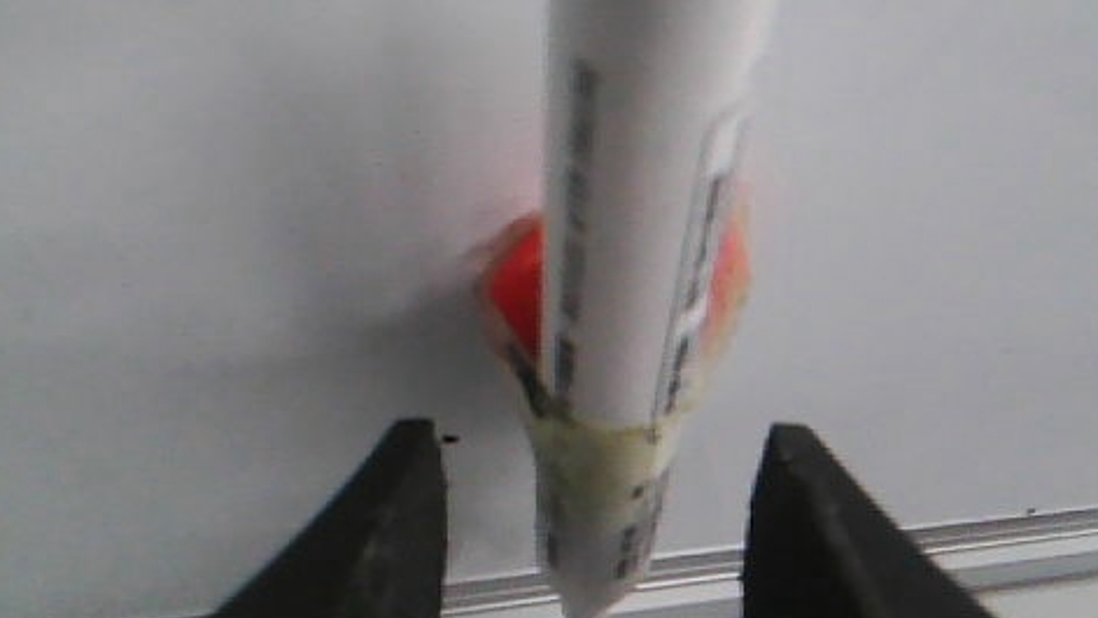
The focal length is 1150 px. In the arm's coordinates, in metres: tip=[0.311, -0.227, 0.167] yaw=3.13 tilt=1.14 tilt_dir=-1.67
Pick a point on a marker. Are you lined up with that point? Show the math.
Marker: at (653, 131)
Where the gripper would land if it went straight down: (603, 504)
Error right in the picture ≈ -0.009 m (measured parallel to the ground, though from here the point appears right of the landing spot)
Error up in the picture ≈ -0.004 m
Picture right, in the arm's axes = (cos(yaw), sin(yaw)) = (cos(3.13), sin(3.13)) = (-1.000, 0.012)
Picture up, in the arm's axes = (-sin(yaw), cos(yaw)) = (-0.012, -1.000)
Move = error right × picture right + error up × picture up = -0.009 × (-1.000, 0.012) + (-0.004) × (-0.012, -1.000) = (0.009, 0.004) m
Target = tip + move = (0.311, -0.227) + (0.009, 0.004) = (0.320, -0.223) m
Distance to move = √(0.009² + 0.004²) = 0.010 m
Lined up (within 0.02 m)? 0.010 < 0.02, so yes
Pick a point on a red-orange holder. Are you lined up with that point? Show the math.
Red-orange holder: at (509, 290)
Where the gripper would land if it went straight down: (603, 504)
Error right in the picture ≈ -0.012 m
Error up in the picture ≈ 0.018 m
Picture right, in the arm's axes = (cos(yaw), sin(yaw)) = (cos(3.13), sin(3.13)) = (-1.000, 0.012)
Picture up, in the arm's axes = (-sin(yaw), cos(yaw)) = (-0.012, -1.000)
Move = error right × picture right + error up × picture up = -0.012 × (-1.000, 0.012) + 0.018 × (-0.012, -1.000) = (0.012, -0.018) m
Target = tip + move = (0.311, -0.227) + (0.012, -0.018) = (0.323, -0.245) m
Distance to move = √(0.012² + (-0.018)²) = 0.022 m
Lined up (within 0.02 m)? 0.022 ≥ 0.02, so no
